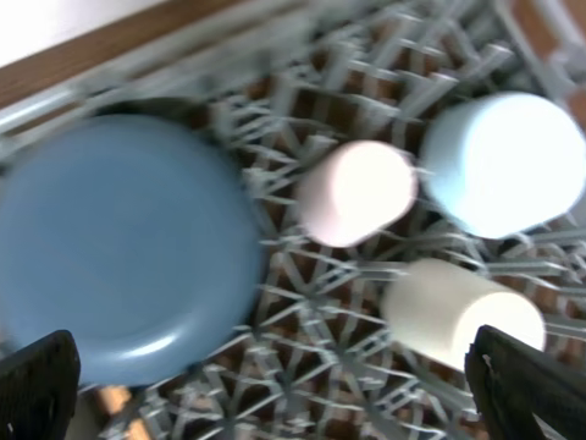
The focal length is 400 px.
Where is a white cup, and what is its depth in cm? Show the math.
Pixel: (442, 301)
Edges: (445, 365), (482, 278)
Apparent size = sqrt((482 - 445)^2 + (365 - 278)^2) = 95 px
Actual size: about 6.2 cm
Distance = focal length * actual size / apparent size = 400 * 6.2 / 95 = 26.1 cm
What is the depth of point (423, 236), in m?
0.34
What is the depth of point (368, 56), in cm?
36.8
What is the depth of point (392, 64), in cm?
38.4
